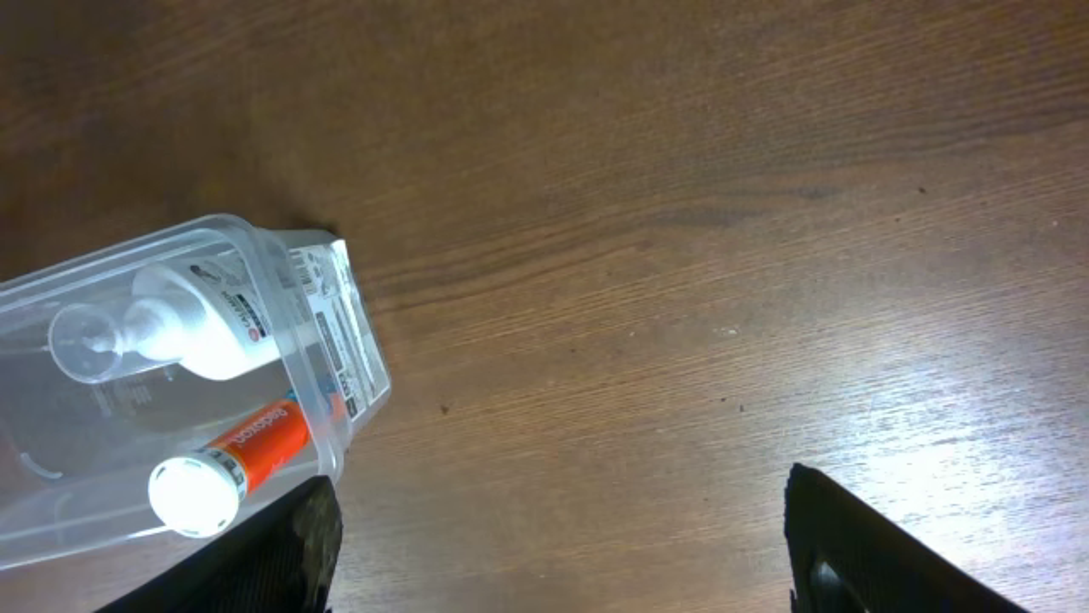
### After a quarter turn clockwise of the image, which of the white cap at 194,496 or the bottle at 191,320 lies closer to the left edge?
The white cap.

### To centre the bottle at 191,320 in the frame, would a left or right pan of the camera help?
Left.

